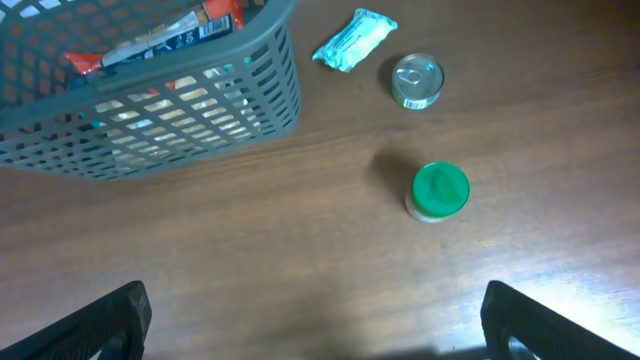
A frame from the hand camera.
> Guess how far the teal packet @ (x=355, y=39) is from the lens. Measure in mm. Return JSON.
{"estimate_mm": 499}
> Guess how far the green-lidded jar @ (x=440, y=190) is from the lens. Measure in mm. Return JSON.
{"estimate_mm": 383}
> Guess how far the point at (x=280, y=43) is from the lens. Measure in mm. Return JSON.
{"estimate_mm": 286}
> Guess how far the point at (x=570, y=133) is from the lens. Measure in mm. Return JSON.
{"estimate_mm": 460}
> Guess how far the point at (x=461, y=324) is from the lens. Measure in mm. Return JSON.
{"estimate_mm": 422}
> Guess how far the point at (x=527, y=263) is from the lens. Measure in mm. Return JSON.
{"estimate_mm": 428}
